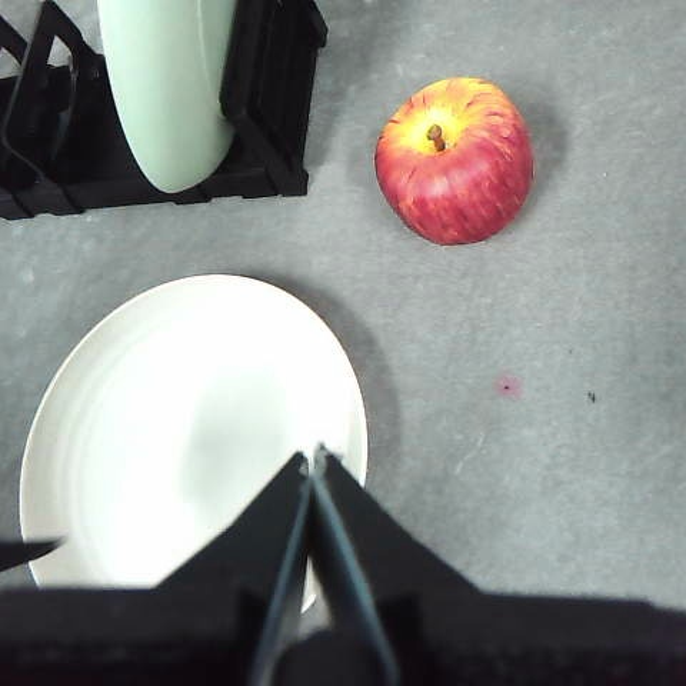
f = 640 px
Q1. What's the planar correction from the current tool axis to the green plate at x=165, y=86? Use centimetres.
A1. Left by 6.4 cm; up by 7.4 cm.

